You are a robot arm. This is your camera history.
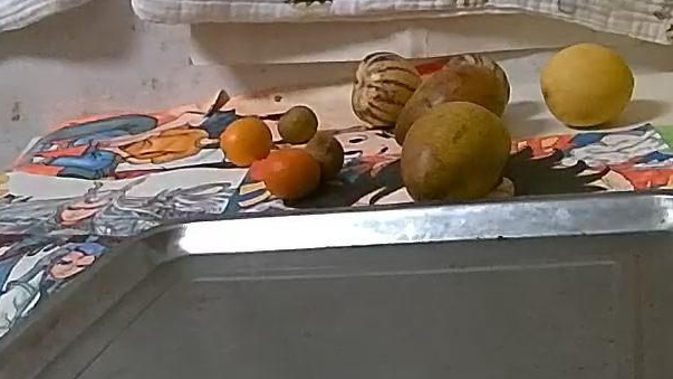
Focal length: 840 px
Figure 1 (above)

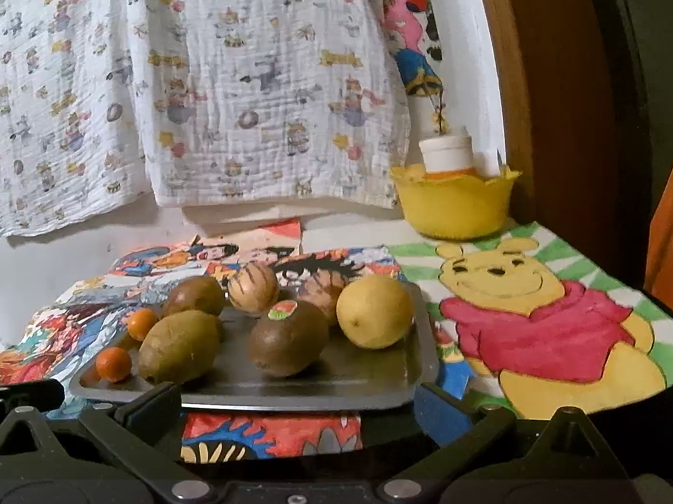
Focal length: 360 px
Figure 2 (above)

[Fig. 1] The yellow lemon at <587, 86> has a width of 0.062 m.
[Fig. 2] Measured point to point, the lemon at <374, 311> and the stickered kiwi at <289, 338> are 0.062 m apart.
